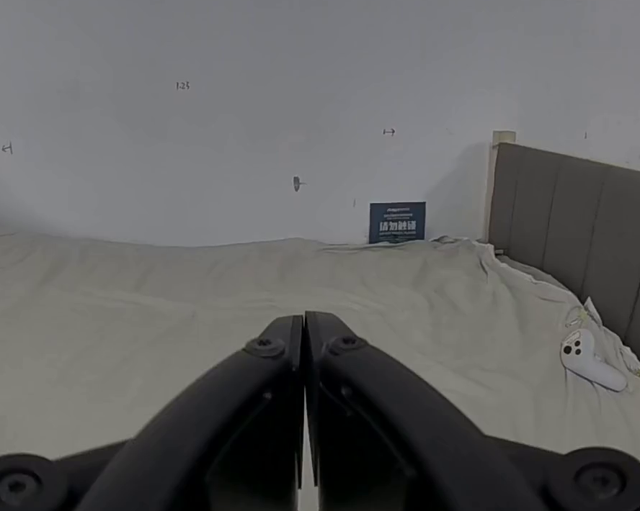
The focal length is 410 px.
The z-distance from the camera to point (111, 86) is 102.9 centimetres.
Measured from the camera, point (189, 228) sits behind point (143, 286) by 33.6 centimetres.
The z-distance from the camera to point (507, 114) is 115.6 centimetres.
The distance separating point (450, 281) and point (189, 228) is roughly 75.3 centimetres.
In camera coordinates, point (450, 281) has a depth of 91.0 centimetres.
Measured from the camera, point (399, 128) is 114.6 centimetres away.
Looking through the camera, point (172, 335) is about 69.7 centimetres away.
